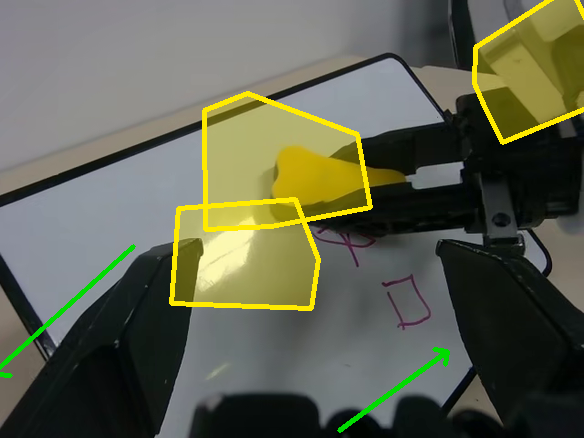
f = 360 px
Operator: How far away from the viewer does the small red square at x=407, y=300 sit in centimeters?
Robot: 19.4
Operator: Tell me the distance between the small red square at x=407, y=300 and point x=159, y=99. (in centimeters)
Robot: 47.3
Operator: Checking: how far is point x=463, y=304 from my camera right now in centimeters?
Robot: 9.2
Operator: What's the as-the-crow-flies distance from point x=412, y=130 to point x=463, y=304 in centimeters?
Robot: 9.8
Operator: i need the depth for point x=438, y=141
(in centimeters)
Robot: 16.5
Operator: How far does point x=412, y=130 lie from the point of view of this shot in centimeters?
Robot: 16.6
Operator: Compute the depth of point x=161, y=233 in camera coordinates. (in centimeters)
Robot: 16.4
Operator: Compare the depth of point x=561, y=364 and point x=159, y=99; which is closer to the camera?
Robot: point x=561, y=364
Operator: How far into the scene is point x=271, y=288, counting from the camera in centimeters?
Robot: 16.9
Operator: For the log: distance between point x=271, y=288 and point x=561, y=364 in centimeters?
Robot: 12.2
